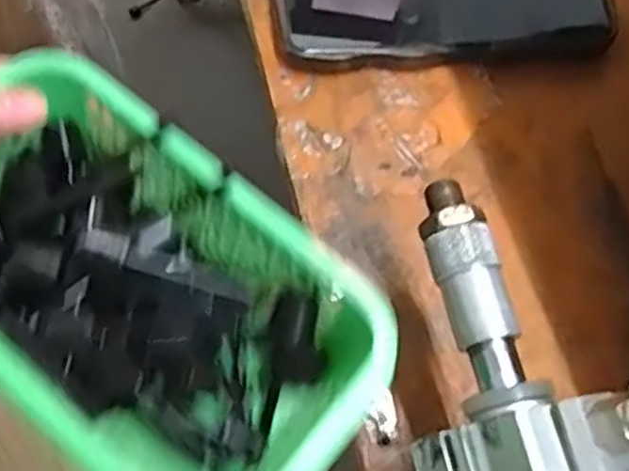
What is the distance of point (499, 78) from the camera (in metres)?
0.375

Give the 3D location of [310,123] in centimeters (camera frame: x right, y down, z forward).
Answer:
(-0.3, -5.4, 36.2)

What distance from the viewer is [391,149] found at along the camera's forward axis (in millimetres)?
358

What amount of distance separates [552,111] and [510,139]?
26mm

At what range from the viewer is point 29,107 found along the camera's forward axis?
238 millimetres

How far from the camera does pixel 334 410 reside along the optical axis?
214mm

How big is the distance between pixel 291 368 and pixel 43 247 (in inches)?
3.64

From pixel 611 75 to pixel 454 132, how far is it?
0.085 metres

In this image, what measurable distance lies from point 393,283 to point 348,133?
0.254 ft

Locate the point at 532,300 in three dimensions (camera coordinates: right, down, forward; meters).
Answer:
(0.095, 0.029, 0.334)

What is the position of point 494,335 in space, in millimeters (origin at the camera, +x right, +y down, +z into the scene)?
(60, 33, 254)

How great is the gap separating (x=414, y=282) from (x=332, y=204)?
51 millimetres

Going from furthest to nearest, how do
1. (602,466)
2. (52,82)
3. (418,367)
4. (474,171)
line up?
1. (474,171)
2. (418,367)
3. (52,82)
4. (602,466)

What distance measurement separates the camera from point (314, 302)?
24.1cm

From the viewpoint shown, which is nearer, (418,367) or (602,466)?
(602,466)

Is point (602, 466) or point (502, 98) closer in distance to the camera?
point (602, 466)

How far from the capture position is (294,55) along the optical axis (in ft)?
1.179

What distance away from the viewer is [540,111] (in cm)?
37.1

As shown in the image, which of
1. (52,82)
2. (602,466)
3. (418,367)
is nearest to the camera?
(602,466)

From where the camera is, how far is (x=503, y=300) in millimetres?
260

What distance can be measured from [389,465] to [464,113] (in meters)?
0.172

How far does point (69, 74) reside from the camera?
24.9 centimetres

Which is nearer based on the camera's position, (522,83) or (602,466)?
(602,466)
